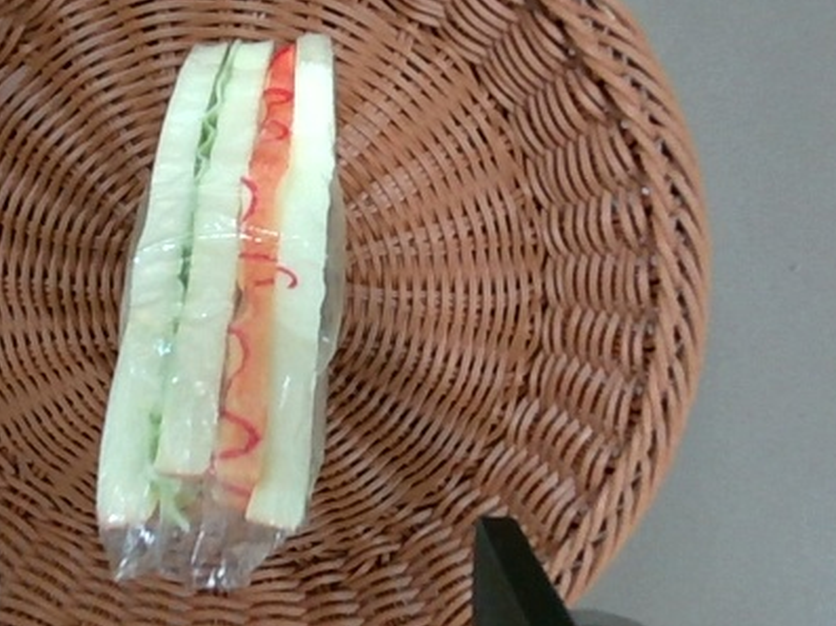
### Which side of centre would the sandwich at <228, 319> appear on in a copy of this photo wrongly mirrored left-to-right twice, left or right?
left

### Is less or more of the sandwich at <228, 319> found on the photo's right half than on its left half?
less

